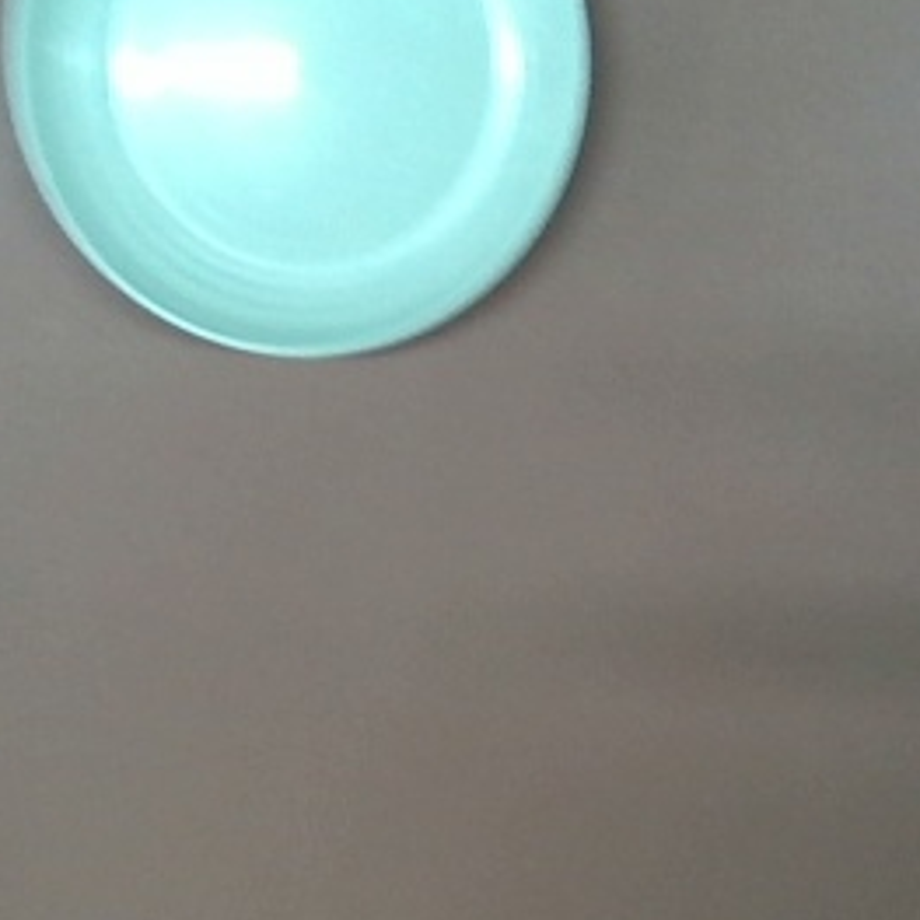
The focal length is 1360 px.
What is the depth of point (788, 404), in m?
0.518
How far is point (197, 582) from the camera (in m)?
0.545
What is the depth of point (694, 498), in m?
0.529
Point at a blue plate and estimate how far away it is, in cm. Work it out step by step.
Pixel: (295, 12)
Edge pixels: (5, 50), (589, 50)
Span in the image = 589 - 5 = 584 px
Physical span ≈ 20.2 cm
Distance from the camera = focal length · physical span / span in the image = 1360 · 20.2 / 584 = 47.0 cm
